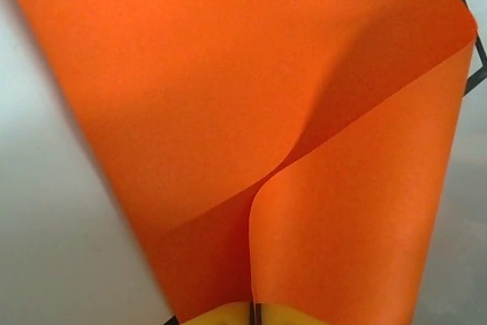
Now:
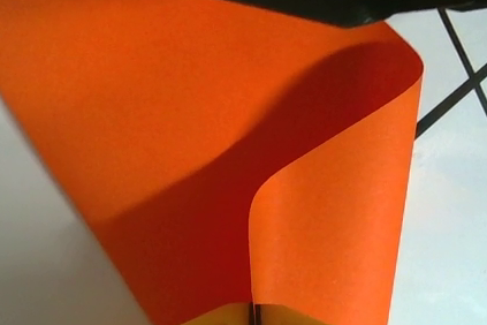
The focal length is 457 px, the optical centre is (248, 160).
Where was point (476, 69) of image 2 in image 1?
out of view
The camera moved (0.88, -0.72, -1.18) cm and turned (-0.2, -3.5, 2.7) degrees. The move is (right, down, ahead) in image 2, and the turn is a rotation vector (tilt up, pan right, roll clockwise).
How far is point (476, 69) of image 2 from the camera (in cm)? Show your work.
Match in image 1: out of view, so can't triangulate
Estimated depth: about 15.9 cm
